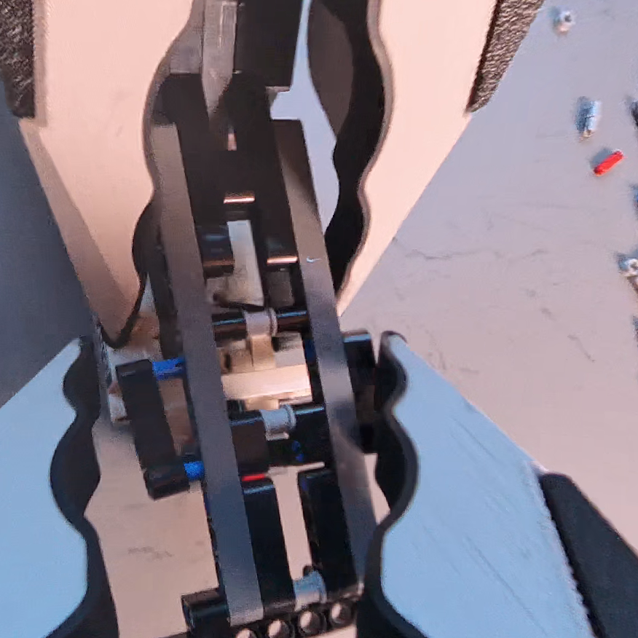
**What depth does the camera see the spot at pixel column 81, row 156 at?**
108 mm

**Estimate the camera's range to the spot at pixel column 593, row 606.**
72 mm

**For the spot at pixel column 454, row 451 and the spot at pixel column 522, row 566, which is farther from the camera?**
the spot at pixel column 454, row 451

**Estimate depth: the spot at pixel column 17, row 18.**
92 mm

**How far would I have to move to get from the spot at pixel column 147, row 539 to the spot at pixel column 454, row 451 in a straight line?**
123 mm

**Not the pixel distance, the real one: how far is the spot at pixel column 81, row 156 from the spot at pixel column 522, row 566?**
99 mm

**What distance separates the spot at pixel column 147, row 539 from the camera?**
179 mm

